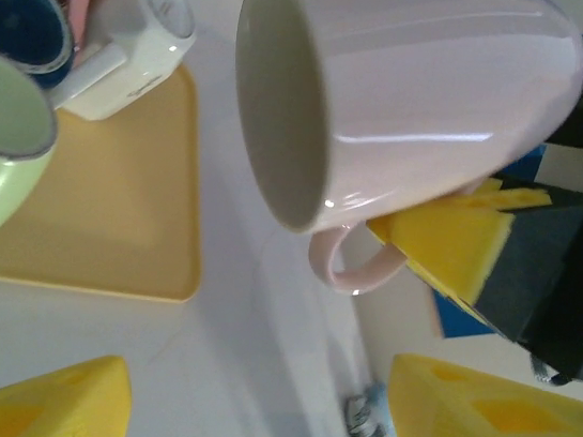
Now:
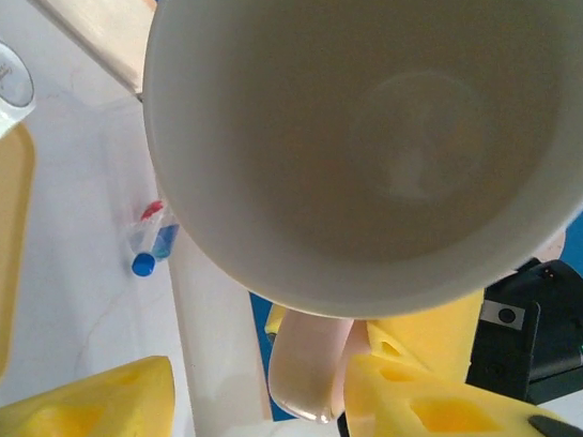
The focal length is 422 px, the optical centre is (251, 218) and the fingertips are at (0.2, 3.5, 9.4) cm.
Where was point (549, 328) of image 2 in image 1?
out of view
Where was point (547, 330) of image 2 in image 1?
out of view
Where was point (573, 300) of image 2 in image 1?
out of view
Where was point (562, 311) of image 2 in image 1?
out of view
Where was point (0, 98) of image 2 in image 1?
[168, 32]
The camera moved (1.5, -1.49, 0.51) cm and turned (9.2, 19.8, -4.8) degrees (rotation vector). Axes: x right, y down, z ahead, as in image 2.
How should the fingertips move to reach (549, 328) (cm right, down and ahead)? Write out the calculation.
Match in image 1: out of view, so can't triangulate
Estimated depth ~ 21.6 cm
Right of the camera ~ 15.4 cm
Down from the camera ~ 5.7 cm
Offset = (right, down, depth) - fingertips = (15.4, 5.7, 21.6) - (0.2, 3.5, 9.4) = (15.2, 2.2, 12.2) cm
Between the fingers? no
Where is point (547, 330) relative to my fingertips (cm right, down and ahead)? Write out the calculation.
Match in image 1: out of view, so can't triangulate
Estimated depth ~ 21.6 cm
Right of the camera ~ 15.3 cm
Down from the camera ~ 5.8 cm
Offset = (right, down, depth) - fingertips = (15.3, 5.8, 21.6) - (0.2, 3.5, 9.4) = (15.1, 2.3, 12.2) cm
Between the fingers? no
